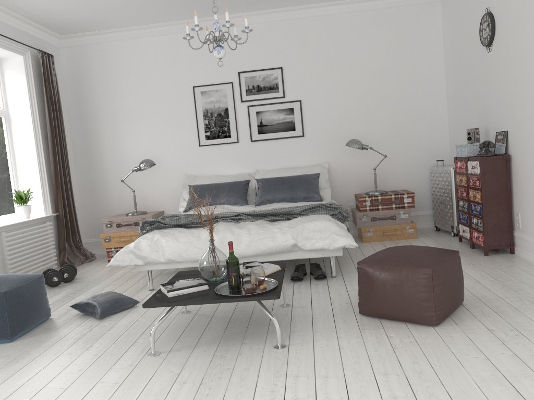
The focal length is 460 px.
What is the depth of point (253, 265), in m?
3.25
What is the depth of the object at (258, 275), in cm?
292.3
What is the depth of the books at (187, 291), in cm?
295.6
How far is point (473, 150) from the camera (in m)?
4.74
